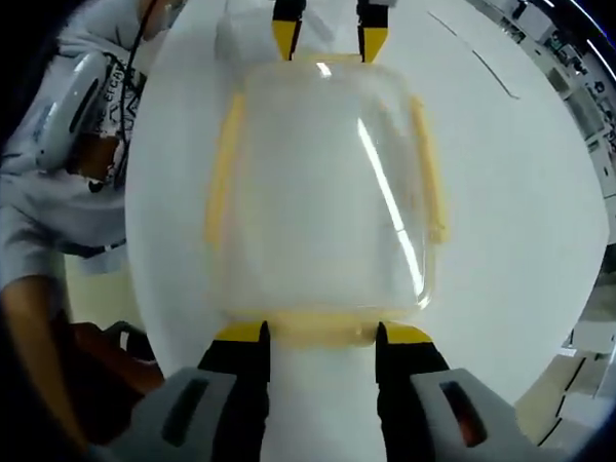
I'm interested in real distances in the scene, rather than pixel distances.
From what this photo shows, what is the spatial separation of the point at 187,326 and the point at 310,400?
0.364ft

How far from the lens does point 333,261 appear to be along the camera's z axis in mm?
146

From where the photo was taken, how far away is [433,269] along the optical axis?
144 mm

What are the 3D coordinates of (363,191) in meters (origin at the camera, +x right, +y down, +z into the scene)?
(0.041, -0.029, 0.155)

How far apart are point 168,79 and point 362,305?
0.34m

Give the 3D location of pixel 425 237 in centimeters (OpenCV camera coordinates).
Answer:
(8.9, 0.5, 14.8)

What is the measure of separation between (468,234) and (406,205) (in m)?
0.07

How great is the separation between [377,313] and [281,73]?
0.776 feet

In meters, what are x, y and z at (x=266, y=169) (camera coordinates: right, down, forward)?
(-0.032, -0.046, 0.159)

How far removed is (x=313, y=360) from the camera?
13.4cm

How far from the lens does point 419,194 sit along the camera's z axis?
154 mm

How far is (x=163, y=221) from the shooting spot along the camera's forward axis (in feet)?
0.51

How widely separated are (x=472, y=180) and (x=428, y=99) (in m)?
0.10

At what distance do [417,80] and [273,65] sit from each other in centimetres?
16.1

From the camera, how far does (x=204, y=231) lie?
0.497 feet

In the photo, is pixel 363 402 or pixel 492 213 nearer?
pixel 363 402

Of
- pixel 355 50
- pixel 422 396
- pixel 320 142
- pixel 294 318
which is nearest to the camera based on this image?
pixel 422 396

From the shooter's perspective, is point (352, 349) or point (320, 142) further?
point (320, 142)

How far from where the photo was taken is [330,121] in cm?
16.6

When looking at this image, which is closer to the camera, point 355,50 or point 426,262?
point 426,262

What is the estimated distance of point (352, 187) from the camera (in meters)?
0.15

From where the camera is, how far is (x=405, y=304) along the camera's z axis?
5.51 inches

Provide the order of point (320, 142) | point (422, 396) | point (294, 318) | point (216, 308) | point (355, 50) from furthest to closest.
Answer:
1. point (355, 50)
2. point (320, 142)
3. point (216, 308)
4. point (294, 318)
5. point (422, 396)
